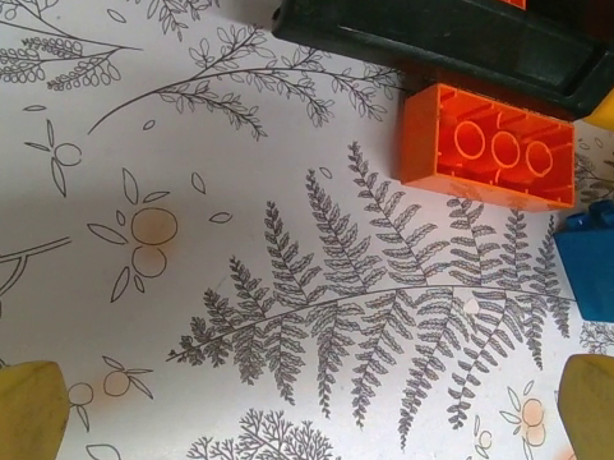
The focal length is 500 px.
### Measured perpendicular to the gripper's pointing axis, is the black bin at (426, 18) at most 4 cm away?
no

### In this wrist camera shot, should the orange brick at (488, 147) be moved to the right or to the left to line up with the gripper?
left

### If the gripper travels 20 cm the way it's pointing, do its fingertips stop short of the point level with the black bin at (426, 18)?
no

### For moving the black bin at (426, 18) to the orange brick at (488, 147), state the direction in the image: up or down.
down

